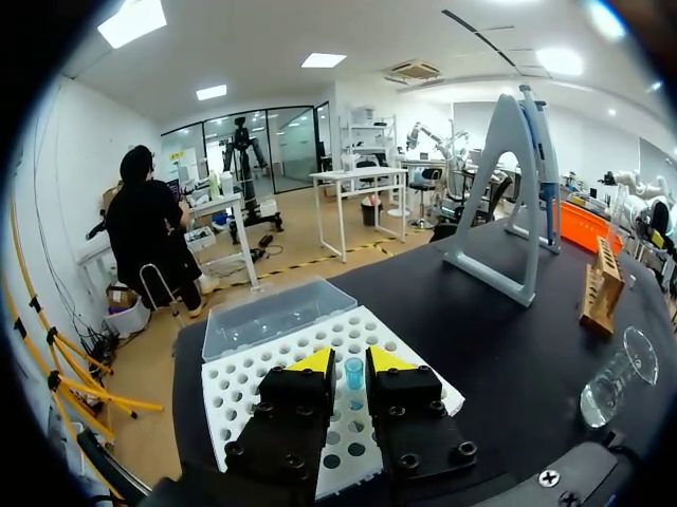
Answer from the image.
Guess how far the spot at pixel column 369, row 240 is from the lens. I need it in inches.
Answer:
93.6
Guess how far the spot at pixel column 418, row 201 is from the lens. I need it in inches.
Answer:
136.9
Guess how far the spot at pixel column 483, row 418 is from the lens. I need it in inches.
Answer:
4.9
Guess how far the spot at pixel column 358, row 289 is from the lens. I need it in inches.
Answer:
11.8
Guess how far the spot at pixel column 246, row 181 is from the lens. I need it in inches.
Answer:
99.5
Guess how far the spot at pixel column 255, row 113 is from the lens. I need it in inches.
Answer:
166.2
